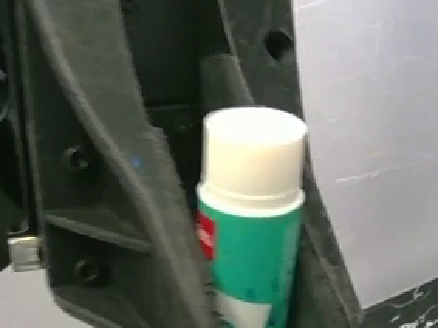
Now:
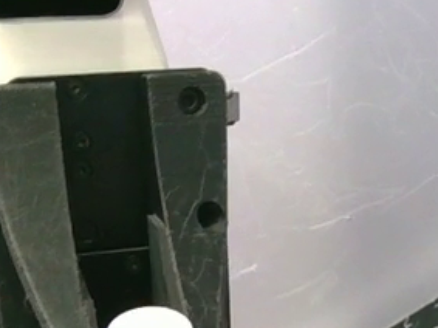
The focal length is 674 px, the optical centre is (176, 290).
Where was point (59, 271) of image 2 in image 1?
[120, 104]
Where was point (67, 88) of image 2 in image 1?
moved
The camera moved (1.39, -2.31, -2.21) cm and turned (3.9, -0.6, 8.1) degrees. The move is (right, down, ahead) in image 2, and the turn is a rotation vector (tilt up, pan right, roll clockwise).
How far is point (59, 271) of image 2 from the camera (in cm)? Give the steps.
In image 1: (120, 104)
Lens distortion: small
Without the rotation = (120, 104) rotated by (-3.9, 0.6, -8.1) degrees = (106, 162)
Shift in y = 162 - 271 = -109 px
Pixels from centre = 162 - 290 = -128 px
Depth = (focal length * move down - pixels from centre * move ahead) / shift = (674 * (-2.31) - (-128) * (-2.21)) / (-109) = (-1556.94 - 282.88) / (-109) = -1839.82 / (-109) = 16.9 cm
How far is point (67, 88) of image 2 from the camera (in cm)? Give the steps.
In image 1: it moved, so can't triangulate
Depth by eye: about 18.3 cm
